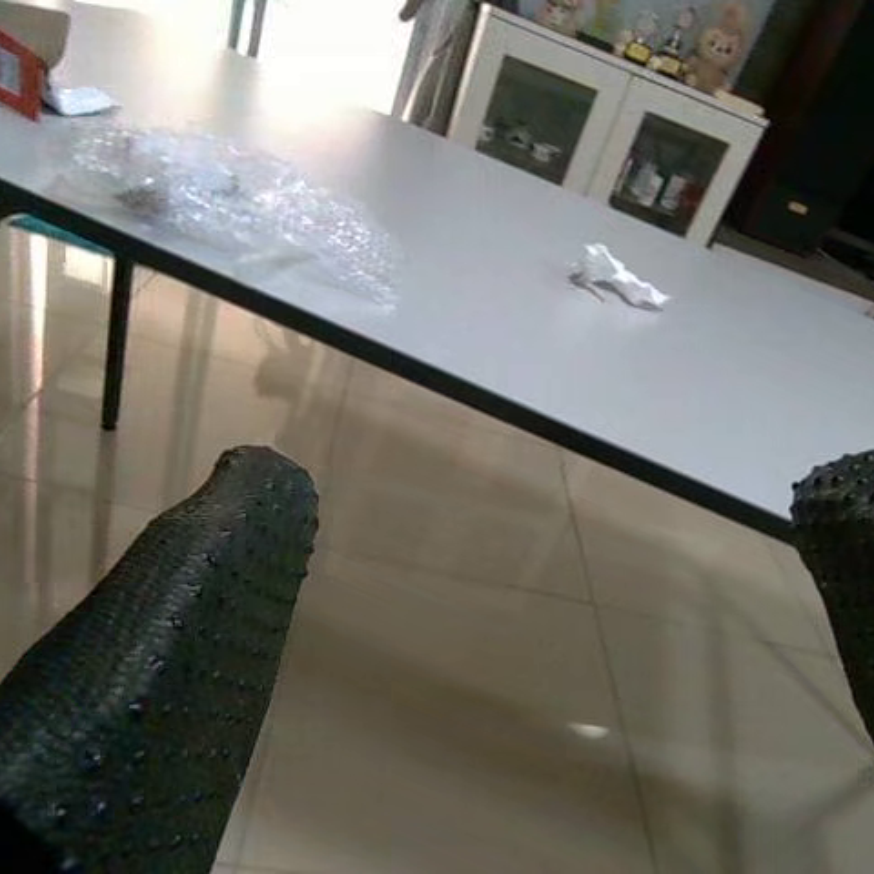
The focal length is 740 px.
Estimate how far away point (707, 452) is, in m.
0.442
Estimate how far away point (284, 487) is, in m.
0.091
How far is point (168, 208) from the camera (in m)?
0.439
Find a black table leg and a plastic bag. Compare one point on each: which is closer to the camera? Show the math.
Black table leg: at (117, 368), depth ≈ 117.4 cm
Plastic bag: at (203, 186), depth ≈ 44.6 cm
Comparison: 44.6 < 117.4
Answer: plastic bag
